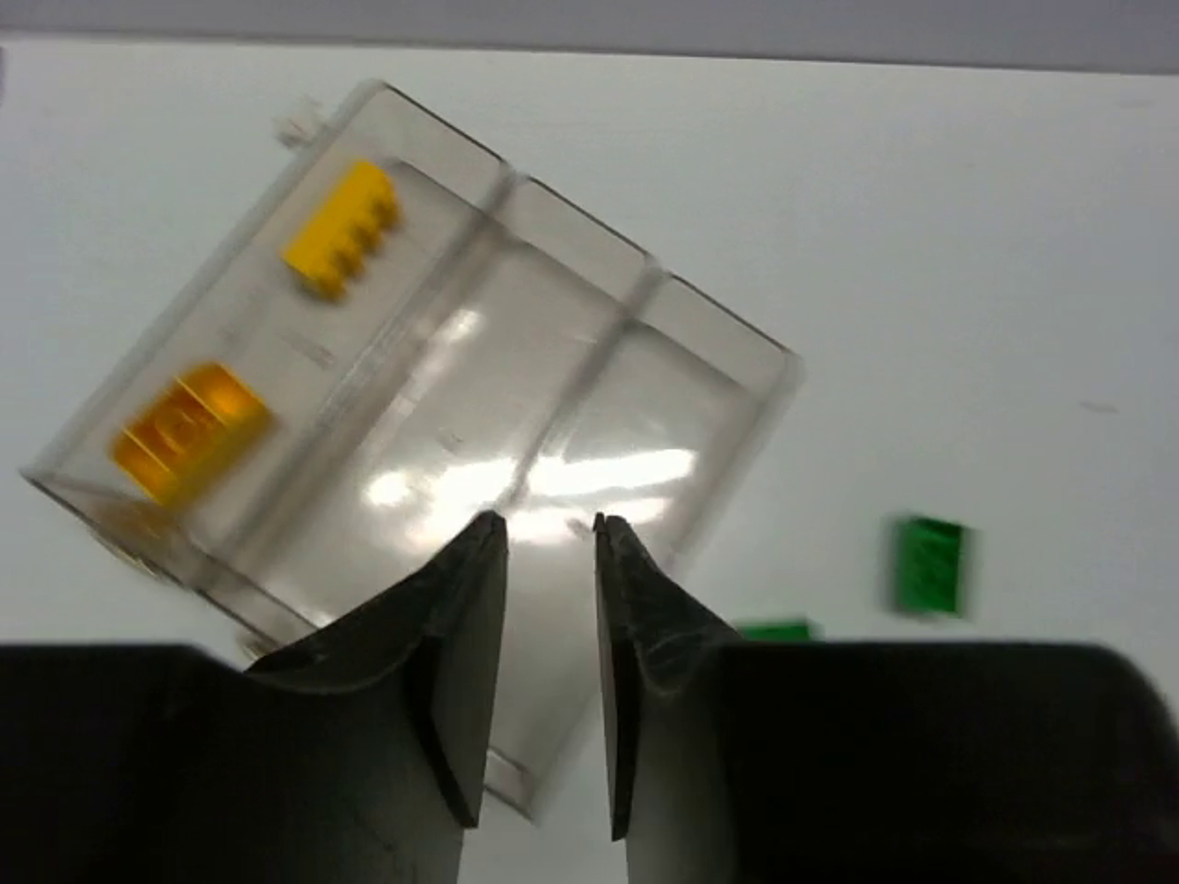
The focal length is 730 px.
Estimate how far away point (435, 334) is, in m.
0.370
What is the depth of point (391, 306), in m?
0.370
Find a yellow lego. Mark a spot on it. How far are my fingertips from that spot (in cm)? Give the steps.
Where the fingertips would meet: at (549, 530), depth ≈ 14.9 cm
Yellow lego: at (345, 229), depth ≈ 33.9 cm
Forward = object depth − fingertip depth = 33.9 − 14.9 = 19.0 cm
Right of the fingertips ≈ -10.3 cm
Down from the fingertips ≈ -12.0 cm
Distance = √(forward² + right² + down²) = √(19.0² + (-10.3)² + (-12.0)²) = 24.7 cm
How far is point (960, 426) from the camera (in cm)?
39.2
